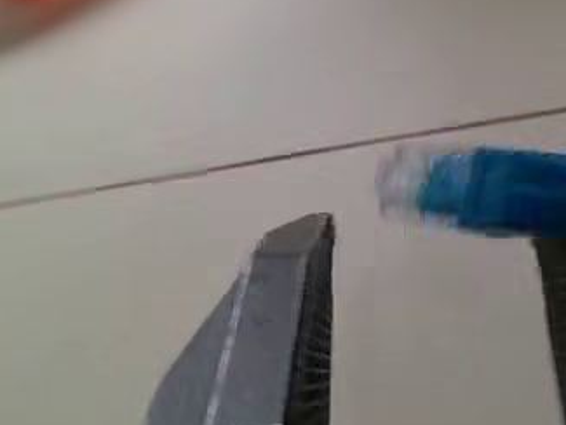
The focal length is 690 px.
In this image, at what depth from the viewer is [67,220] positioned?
24.9 cm

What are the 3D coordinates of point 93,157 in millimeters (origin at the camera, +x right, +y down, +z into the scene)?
(-70, -21, 267)

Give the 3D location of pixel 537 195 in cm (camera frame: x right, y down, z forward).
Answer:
(2.9, -0.2, 7.6)

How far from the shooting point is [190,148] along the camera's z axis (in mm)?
242

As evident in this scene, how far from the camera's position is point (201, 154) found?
0.24 meters

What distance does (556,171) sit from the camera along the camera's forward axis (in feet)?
0.25

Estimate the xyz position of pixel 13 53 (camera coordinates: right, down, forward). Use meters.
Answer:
(-0.135, -0.081, 0.364)

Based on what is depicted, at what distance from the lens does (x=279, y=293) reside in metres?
0.08

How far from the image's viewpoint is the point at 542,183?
0.08m

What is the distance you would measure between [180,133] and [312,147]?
60 mm

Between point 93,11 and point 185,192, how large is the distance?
0.548 feet

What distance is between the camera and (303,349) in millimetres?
70

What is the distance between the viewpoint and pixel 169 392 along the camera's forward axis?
66 millimetres

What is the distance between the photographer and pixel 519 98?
18.5 centimetres
